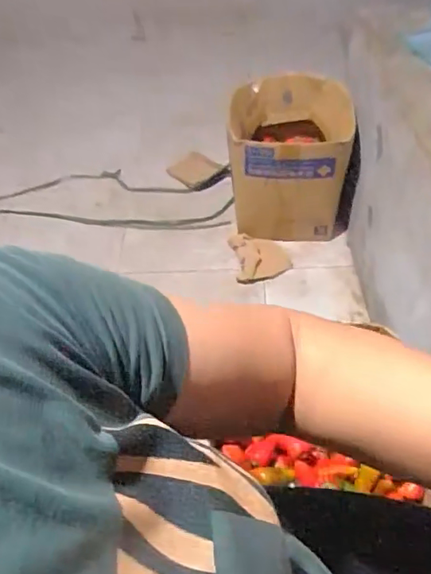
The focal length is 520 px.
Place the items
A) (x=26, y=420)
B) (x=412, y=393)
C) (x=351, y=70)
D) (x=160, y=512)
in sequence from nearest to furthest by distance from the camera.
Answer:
(x=26, y=420) → (x=160, y=512) → (x=412, y=393) → (x=351, y=70)

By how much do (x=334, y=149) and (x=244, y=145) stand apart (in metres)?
0.219

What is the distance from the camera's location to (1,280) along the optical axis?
0.201 metres

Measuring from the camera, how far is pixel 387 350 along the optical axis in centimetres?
31.3

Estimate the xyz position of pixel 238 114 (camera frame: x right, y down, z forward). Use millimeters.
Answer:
(72, -536, 1646)

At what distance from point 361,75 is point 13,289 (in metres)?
1.418

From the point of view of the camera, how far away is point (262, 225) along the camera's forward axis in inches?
57.67

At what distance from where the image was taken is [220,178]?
5.632ft

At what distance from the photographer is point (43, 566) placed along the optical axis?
0.160 meters

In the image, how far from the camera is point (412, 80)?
117.4 centimetres

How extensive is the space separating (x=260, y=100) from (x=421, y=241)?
0.811 metres

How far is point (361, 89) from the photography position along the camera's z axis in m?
1.436

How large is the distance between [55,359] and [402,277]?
904mm

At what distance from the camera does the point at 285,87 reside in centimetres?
152.7

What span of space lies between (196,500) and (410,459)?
0.448 feet

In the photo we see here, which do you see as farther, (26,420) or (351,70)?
(351,70)

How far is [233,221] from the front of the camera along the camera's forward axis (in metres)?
1.594

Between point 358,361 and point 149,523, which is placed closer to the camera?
point 149,523

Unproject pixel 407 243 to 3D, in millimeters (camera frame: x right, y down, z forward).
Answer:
(361, -81, 998)

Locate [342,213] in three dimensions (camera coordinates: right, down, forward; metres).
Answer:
(0.333, -0.192, 1.390)

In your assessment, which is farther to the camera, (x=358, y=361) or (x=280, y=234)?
(x=280, y=234)

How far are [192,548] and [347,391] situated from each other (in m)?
0.141

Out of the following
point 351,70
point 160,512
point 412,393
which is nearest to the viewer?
point 160,512
